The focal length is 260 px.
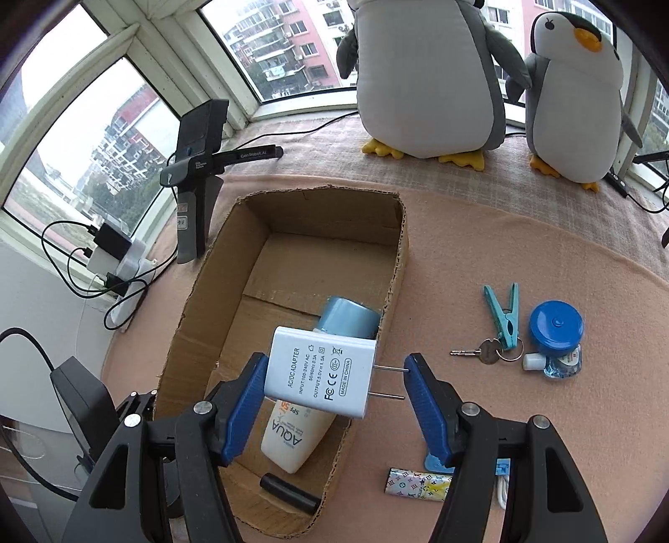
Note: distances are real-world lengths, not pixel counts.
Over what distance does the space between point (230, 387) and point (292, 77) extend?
0.51 meters

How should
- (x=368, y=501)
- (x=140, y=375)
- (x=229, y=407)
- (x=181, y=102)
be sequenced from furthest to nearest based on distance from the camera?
1. (x=181, y=102)
2. (x=140, y=375)
3. (x=368, y=501)
4. (x=229, y=407)

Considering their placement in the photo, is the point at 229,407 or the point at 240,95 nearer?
the point at 229,407

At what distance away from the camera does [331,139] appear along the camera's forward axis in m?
0.33

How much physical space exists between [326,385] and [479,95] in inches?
10.92

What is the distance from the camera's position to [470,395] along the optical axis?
0.16 metres

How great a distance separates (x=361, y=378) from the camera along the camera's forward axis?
0.09 m

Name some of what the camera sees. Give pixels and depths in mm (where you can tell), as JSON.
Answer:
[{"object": "small clear bottle", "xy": [560, 363]}, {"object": "round blue case", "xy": [556, 326], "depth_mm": 139}, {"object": "open cardboard box", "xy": [401, 259], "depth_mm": 159}, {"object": "white sunscreen bottle", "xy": [292, 435], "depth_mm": 163}, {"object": "black cylinder", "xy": [289, 492], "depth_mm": 155}, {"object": "key", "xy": [485, 351], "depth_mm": 169}]

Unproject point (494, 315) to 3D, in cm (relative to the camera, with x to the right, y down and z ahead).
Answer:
(12.4, 2.0, 17.4)

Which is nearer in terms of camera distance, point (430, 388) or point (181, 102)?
point (430, 388)

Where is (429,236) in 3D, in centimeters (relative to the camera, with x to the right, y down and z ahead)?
(8.6, -4.9, 22.4)

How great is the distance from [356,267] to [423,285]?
0.199 ft

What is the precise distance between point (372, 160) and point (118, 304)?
0.43 m

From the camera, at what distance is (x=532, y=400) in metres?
0.14

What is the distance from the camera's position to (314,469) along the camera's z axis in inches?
6.73

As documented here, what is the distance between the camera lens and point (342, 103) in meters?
0.34

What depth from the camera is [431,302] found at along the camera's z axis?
0.661 feet

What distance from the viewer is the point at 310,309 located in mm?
227
